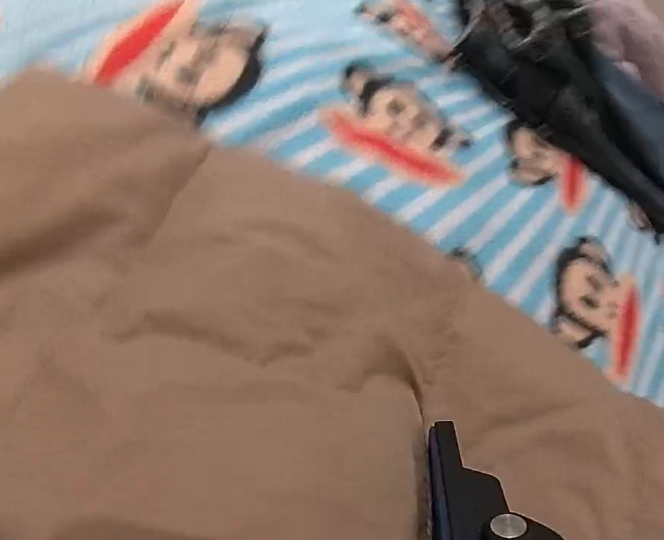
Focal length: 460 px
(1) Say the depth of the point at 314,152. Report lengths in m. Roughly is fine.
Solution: Roughly 0.18 m.
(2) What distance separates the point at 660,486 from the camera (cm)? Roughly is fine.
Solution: Roughly 13 cm.
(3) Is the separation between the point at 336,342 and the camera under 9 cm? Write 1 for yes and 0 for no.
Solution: 0
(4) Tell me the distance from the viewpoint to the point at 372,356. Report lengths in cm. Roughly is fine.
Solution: Roughly 12 cm.
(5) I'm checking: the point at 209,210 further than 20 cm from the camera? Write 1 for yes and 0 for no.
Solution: 0
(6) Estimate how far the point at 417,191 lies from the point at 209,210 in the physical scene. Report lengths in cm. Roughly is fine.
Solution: Roughly 10 cm.
